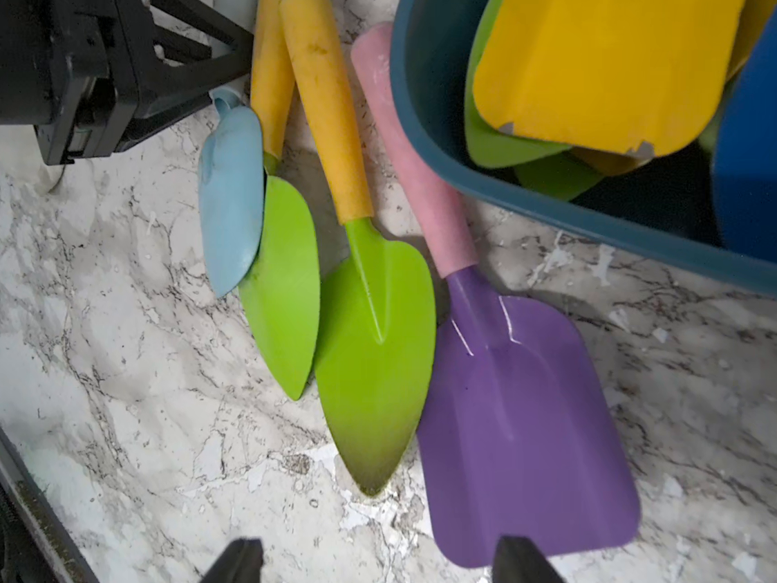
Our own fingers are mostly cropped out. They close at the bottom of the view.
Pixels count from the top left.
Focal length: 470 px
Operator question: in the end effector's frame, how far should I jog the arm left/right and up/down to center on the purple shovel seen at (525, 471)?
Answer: Go 2.3 inches to the right and 1.5 inches down.
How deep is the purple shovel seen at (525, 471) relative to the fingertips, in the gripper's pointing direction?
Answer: 2.5 inches more.
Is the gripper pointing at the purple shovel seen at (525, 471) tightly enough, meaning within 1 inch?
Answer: no
